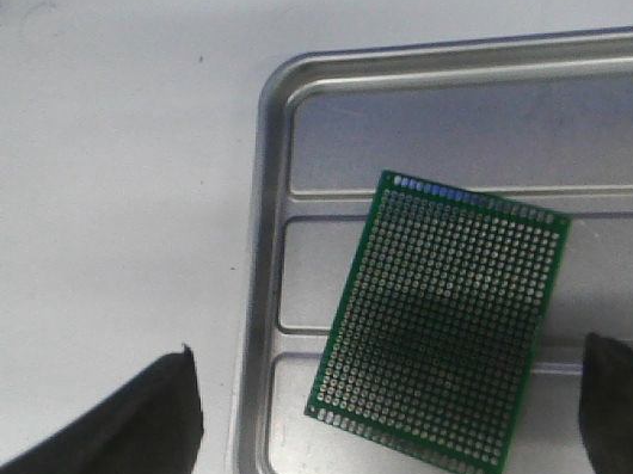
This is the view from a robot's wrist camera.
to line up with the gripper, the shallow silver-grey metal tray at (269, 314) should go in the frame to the right.
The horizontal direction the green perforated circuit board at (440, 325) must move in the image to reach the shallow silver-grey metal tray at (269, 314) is left.
